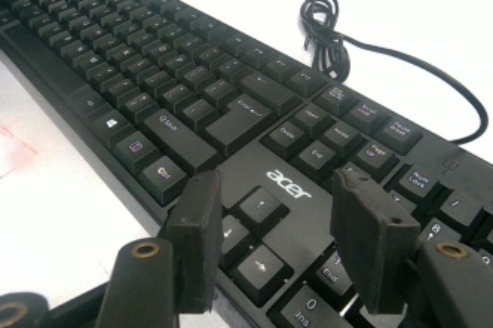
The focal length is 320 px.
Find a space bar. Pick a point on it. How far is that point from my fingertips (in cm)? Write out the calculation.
Where the fingertips would meet: at (274, 196), depth: about 11.2 cm
Space bar: at (46, 64), depth: about 20.8 cm
Forward = object depth - fingertip depth = 20.8 - 11.2 = 9.6 cm
Right of the fingertips: about -14.0 cm
Down from the fingertips: about -8.0 cm
Distance = sqrt(forward^2 + right^2 + down^2) = sqrt(9.6^2 + (-14.0)^2 + (-8.0)^2) = 18.8 cm
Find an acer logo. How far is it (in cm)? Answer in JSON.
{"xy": [294, 189], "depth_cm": 14.5}
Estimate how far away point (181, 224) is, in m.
0.072
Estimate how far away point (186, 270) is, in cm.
7.3
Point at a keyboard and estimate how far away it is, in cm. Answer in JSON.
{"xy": [184, 100], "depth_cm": 17.8}
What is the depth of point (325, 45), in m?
0.229
